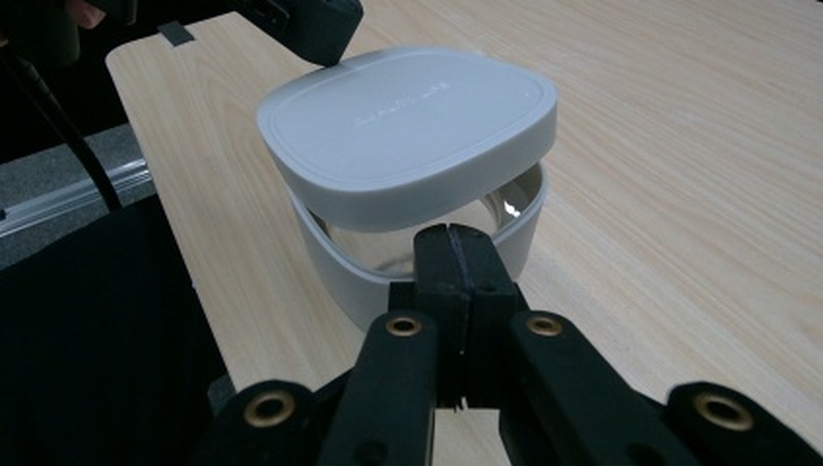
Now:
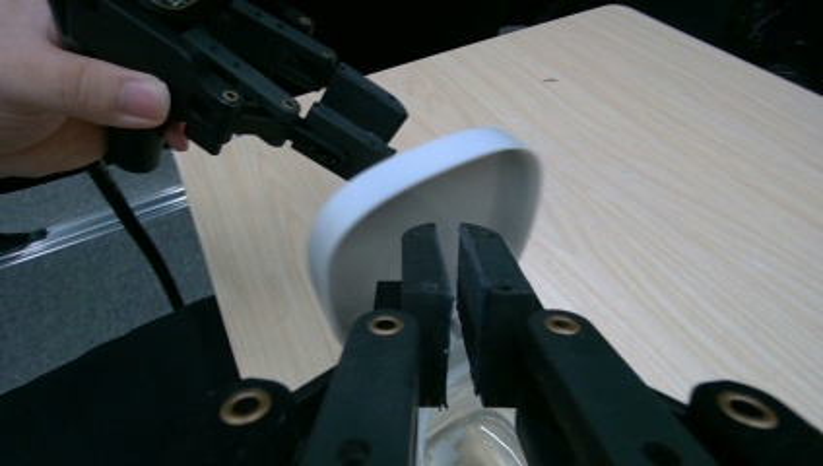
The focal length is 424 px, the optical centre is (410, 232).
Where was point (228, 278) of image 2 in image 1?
[164, 163]
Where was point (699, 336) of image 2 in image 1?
[634, 177]
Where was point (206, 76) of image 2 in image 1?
out of view
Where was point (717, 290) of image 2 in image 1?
[652, 140]
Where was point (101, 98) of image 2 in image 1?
out of view
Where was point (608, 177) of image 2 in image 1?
[549, 57]
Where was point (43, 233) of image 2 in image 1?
[3, 214]
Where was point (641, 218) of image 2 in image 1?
[580, 87]
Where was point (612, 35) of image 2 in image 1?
out of view
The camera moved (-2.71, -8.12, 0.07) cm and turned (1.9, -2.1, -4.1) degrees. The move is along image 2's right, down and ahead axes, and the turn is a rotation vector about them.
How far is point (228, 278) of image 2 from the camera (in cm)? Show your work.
Match in image 1: (164, 163)
Lens distortion: small
Corrected for the turn = (164, 163) rotated by (-1.9, 2.1, 4.1) degrees = (190, 162)
Shift in y = 162 - 278 = -116 px
Pixels from centre = 162 - 232 = -70 px
Depth = (focal length * move down - pixels from centre * move ahead) / shift = (424 * (-8.12) - (-70) * 0.07) / (-116) = (-3442.88 - (-4.9)) / (-116) = -3437.98 / (-116) = 29.6 cm
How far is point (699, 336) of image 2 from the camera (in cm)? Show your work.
Match in image 1: (634, 177)
Lens distortion: small
Corrected for the turn = (634, 177) rotated by (-1.9, 2.1, 4.1) degrees = (656, 207)
Shift in y = 207 - 336 = -129 px
Pixels from centre = 207 - 232 = -25 px
Depth = (focal length * move down - pixels from centre * move ahead) / shift = (424 * (-8.12) - (-25) * 0.07) / (-129) = (-3442.88 - (-1.75)) / (-129) = -3441.13 / (-129) = 26.7 cm
